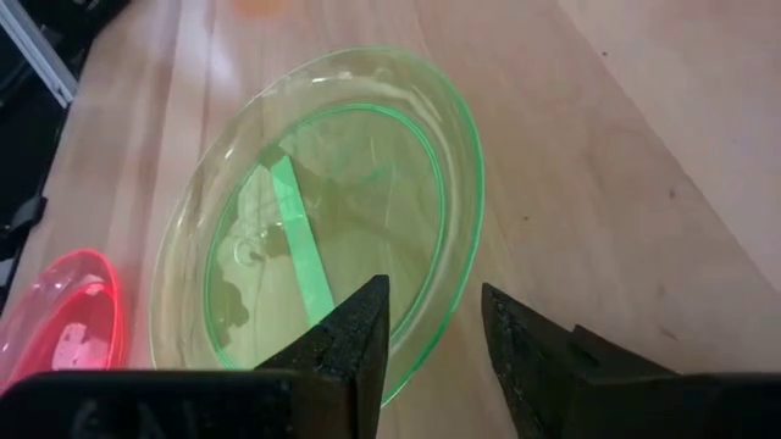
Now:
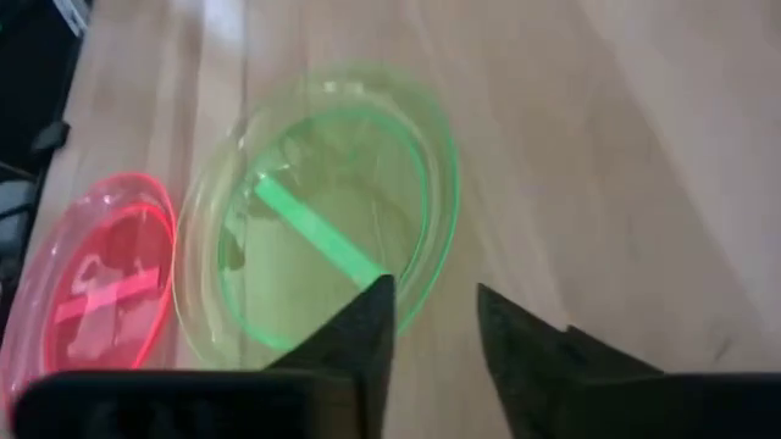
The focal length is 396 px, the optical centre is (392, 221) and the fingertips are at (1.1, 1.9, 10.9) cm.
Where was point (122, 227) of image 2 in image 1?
[72, 316]
